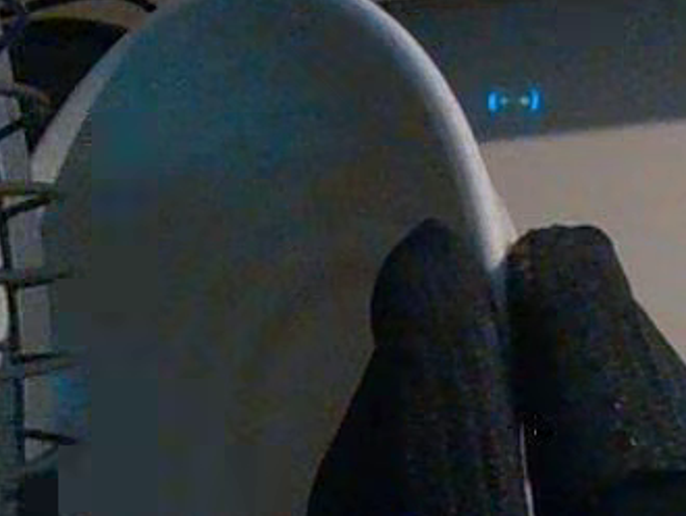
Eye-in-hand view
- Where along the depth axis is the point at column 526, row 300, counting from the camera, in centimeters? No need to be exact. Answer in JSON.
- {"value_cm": 8}
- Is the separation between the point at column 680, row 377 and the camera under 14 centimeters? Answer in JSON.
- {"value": true}
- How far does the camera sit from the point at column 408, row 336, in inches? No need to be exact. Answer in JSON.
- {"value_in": 3}
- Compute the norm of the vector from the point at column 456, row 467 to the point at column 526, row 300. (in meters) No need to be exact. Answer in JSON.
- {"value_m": 0.02}
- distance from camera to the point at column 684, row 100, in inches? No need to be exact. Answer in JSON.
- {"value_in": 25}
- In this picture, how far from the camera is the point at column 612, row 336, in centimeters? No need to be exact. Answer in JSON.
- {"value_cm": 7}
